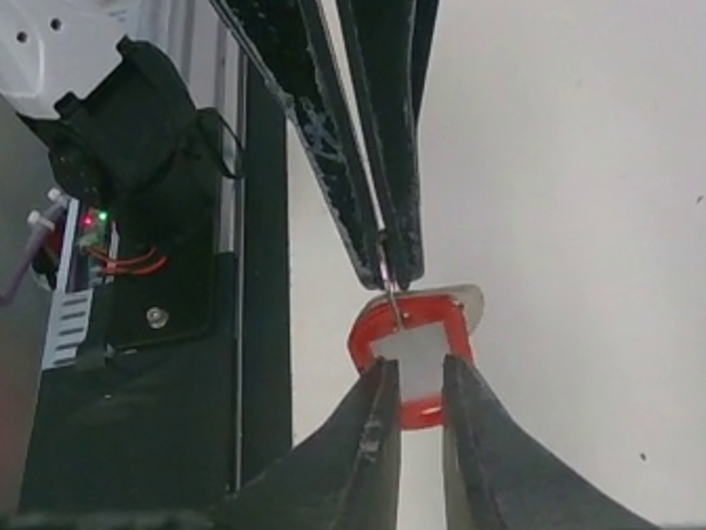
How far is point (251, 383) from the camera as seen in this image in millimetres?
510

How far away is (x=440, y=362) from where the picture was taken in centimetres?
15.0

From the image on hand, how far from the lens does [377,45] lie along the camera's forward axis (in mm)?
123

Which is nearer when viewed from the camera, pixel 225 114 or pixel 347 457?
pixel 347 457

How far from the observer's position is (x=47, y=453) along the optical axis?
50.6cm

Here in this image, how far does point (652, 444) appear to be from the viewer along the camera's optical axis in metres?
0.430

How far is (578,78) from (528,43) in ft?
0.179

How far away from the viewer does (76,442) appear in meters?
0.504

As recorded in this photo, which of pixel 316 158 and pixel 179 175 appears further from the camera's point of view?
pixel 179 175

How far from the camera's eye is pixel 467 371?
13.7 centimetres

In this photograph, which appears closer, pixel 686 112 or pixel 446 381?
pixel 446 381

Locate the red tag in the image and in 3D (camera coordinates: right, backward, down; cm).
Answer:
[366, 339], at (0.3, -14.8, 1.3)

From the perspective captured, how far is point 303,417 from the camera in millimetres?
488

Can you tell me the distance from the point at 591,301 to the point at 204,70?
1.226ft

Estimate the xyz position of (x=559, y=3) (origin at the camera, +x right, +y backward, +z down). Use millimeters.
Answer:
(161, -630, -204)

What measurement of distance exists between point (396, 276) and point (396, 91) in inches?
1.36

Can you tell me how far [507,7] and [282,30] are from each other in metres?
0.562

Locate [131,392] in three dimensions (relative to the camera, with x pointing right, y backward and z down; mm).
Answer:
(-135, -515, 78)
